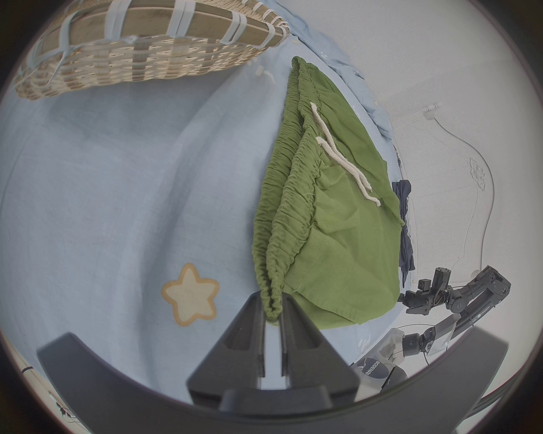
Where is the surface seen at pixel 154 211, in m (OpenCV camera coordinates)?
(-0.067, -0.003, 0.070)

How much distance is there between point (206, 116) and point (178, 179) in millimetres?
57

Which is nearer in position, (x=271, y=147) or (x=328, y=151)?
(x=271, y=147)

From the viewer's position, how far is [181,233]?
7.8 centimetres

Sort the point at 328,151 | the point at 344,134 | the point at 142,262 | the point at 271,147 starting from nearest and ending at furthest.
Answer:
the point at 142,262 < the point at 271,147 < the point at 328,151 < the point at 344,134

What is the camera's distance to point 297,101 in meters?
0.151

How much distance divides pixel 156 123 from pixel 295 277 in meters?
0.146

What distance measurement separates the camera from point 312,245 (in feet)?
0.328

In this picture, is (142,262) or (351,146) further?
(351,146)

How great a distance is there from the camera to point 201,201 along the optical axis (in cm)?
8.8

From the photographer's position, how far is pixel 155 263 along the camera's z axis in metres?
0.066

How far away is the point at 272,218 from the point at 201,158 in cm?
6.5

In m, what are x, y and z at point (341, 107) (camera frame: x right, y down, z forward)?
(0.100, -0.158, 0.167)

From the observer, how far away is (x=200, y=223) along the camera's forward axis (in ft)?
0.282

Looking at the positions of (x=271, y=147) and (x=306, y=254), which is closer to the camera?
(x=306, y=254)

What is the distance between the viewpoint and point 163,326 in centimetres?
6.0

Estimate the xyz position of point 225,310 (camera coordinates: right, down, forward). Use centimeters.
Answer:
(-3.0, 6.1, 8.4)

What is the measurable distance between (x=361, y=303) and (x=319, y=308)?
74mm

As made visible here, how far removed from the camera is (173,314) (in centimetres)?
6.6

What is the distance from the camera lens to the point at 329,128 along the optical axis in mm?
168

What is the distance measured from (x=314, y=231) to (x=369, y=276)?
5.70 inches

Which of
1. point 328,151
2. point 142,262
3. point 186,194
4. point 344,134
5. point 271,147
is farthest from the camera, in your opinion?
point 344,134

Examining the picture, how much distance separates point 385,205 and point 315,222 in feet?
0.995
